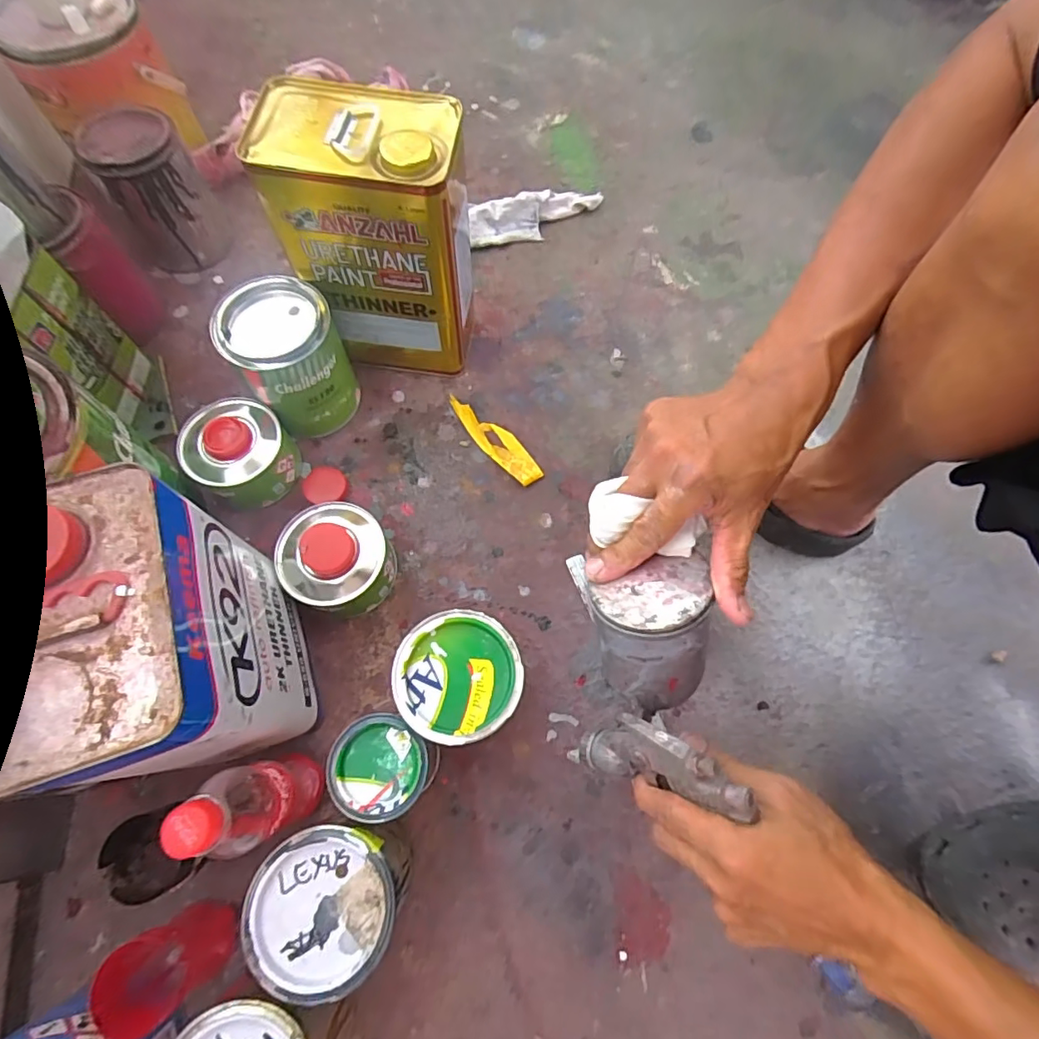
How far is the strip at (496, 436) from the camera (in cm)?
62.2
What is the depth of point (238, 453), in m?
0.53
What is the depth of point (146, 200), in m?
0.61
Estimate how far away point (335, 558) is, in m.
0.48
